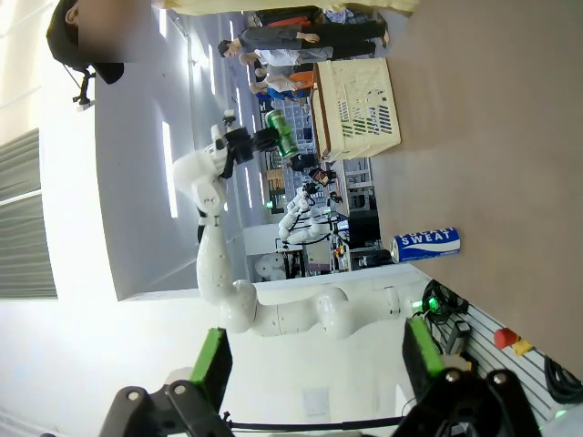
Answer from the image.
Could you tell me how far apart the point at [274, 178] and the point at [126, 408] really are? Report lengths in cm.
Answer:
That's roughly 543.7cm.
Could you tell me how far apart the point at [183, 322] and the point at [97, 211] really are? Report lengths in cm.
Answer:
That's roughly 108.1cm.
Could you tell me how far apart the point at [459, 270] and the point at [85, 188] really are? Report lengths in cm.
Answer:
That's roughly 259.0cm.
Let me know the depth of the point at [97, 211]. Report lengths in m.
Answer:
The camera is 2.224m from the point at [97, 211].
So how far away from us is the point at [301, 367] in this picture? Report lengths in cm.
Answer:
I'd estimate 219.6cm.
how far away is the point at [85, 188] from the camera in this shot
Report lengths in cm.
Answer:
It's 221.5cm away.
